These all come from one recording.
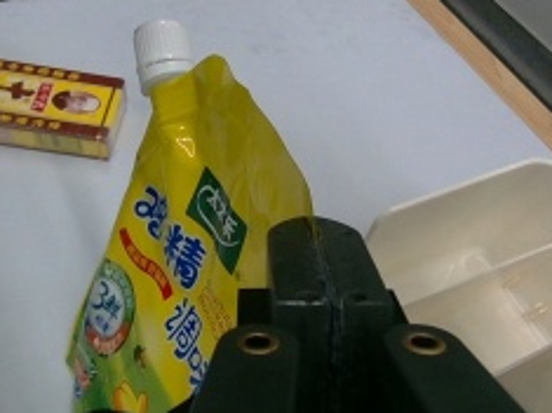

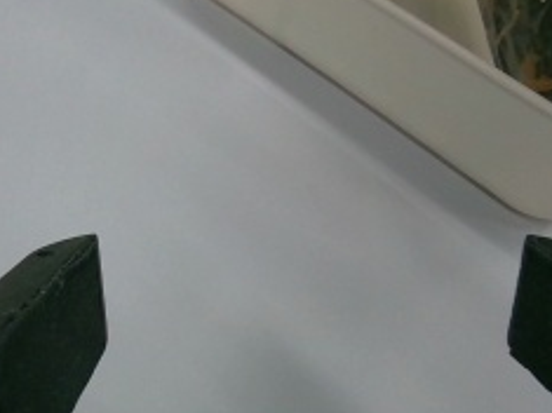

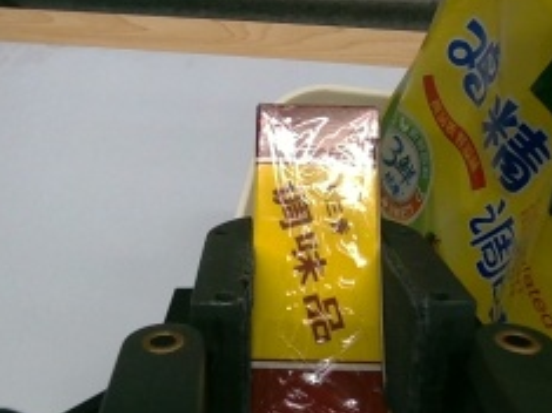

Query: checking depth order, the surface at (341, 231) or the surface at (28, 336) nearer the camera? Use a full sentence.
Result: Checking the surface at (341, 231) against the surface at (28, 336), the one with less depth is the surface at (341, 231).
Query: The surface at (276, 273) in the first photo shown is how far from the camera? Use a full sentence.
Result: Relative to the camera, the surface at (276, 273) in the first photo shown sits at a depth of 9.1 cm.
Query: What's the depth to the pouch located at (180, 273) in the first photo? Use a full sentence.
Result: The camera sees the pouch located at (180, 273) in the first photo at a depth of 17.8 cm.
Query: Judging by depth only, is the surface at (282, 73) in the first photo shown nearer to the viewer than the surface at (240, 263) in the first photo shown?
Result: Nope.
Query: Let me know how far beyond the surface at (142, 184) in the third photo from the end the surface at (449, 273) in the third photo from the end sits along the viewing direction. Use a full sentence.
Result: From the camera, the surface at (449, 273) in the third photo from the end is more distant than the surface at (142, 184) in the third photo from the end by 14.9 cm.
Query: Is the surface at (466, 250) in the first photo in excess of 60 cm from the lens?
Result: Nope.
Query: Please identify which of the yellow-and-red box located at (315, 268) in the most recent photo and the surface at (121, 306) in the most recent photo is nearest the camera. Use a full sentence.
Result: Weighing the yellow-and-red box located at (315, 268) in the most recent photo against the surface at (121, 306) in the most recent photo for camera distance, the nearer is the yellow-and-red box located at (315, 268) in the most recent photo.
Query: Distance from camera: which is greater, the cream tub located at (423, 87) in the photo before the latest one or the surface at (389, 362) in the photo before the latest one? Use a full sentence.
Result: Of the cream tub located at (423, 87) in the photo before the latest one and the surface at (389, 362) in the photo before the latest one, the one sitting further away is the cream tub located at (423, 87) in the photo before the latest one.
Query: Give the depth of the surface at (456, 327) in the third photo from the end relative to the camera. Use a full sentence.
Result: The camera's distance to the surface at (456, 327) in the third photo from the end comes out to 31.8 cm.
